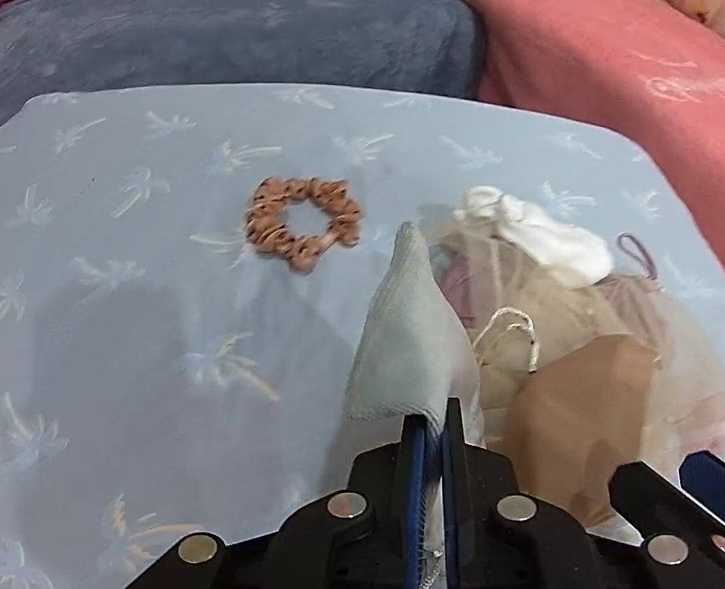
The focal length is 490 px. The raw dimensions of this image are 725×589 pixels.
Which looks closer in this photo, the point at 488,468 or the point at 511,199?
the point at 488,468

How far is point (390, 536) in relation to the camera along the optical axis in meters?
0.07

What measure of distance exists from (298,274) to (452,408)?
0.612 feet

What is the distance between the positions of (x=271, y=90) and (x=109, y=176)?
16.3 cm

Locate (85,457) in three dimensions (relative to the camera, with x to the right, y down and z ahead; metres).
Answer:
(-0.140, 0.079, 0.203)

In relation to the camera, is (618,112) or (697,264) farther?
(618,112)

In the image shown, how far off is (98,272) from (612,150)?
45.5 cm

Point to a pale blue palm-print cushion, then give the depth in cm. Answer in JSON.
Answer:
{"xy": [74, 325], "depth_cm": 24.5}

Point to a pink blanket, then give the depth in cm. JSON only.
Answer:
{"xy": [704, 112], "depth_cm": 43.3}

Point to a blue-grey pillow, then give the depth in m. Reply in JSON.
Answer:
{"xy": [231, 26], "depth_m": 0.499}

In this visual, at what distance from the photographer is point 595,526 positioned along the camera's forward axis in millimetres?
166

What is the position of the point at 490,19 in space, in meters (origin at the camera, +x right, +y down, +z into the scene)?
(0.177, -0.409, 0.617)

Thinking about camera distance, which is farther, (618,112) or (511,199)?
(618,112)

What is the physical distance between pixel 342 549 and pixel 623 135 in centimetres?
57.4

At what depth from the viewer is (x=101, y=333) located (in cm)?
24.4

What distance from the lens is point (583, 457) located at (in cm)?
16.6

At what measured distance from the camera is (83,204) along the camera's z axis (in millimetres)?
300

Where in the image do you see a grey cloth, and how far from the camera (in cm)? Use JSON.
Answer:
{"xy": [405, 341], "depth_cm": 11.7}

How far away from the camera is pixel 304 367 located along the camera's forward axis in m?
0.25

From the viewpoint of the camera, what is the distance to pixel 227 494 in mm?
203

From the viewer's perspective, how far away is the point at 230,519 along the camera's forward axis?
0.644ft
